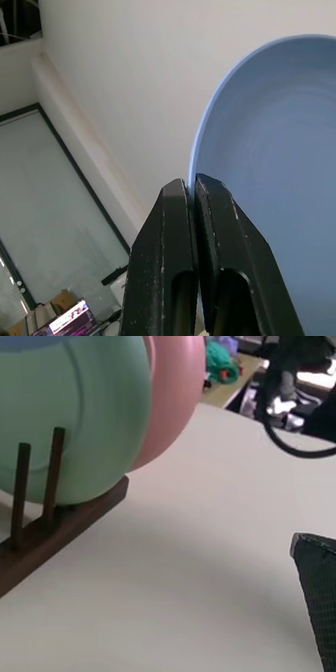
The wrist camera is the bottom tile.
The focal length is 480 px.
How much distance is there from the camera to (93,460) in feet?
1.066

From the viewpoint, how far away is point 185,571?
1.122 feet

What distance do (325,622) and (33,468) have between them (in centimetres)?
27.6

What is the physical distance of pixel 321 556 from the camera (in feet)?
0.318

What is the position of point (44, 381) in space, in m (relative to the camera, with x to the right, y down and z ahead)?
(-0.078, -0.078, 0.304)

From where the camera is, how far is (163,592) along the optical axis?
12.36 inches

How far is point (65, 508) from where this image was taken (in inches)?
14.09

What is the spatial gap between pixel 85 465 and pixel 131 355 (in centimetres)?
7.8

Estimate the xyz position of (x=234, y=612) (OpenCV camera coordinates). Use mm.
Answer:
(41, 69, 314)

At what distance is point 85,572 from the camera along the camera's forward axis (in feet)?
1.014

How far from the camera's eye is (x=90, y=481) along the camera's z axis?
0.338 m

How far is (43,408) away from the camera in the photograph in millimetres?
313

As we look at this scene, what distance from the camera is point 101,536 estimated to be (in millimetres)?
351

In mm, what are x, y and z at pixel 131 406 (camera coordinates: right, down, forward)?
(-23, -62, 308)
